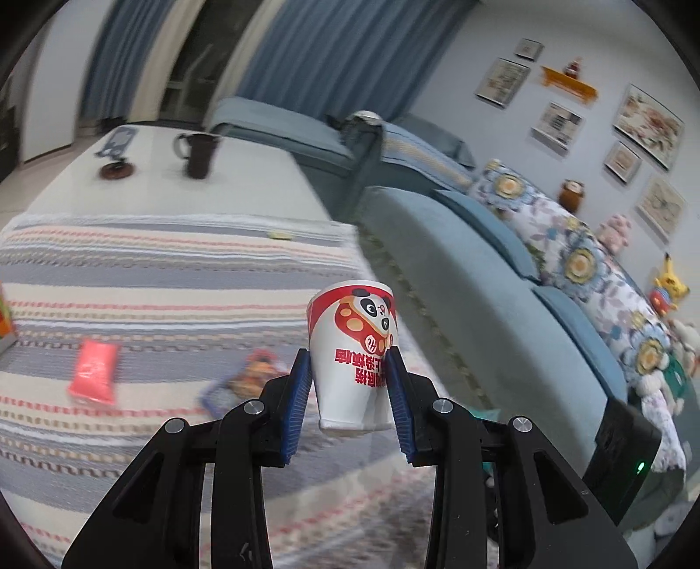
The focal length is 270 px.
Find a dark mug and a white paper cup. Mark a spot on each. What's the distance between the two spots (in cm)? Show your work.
Dark mug: pixel (202, 145), depth ~ 45.7 cm
White paper cup: pixel (351, 318), depth ~ 12.4 cm
Offset across the image ~ 45.8 cm
Depth offset = 45.7 - 12.4 = 33.3 cm
Straight-line distance = sqrt(offset across the image**2 + depth offset**2) = sqrt(45.8**2 + 33.3**2) = 56.6 cm
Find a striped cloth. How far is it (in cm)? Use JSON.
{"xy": [190, 293], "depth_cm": 28.8}
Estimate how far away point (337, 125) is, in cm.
157.4
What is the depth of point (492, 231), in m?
1.059
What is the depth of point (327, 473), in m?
0.211
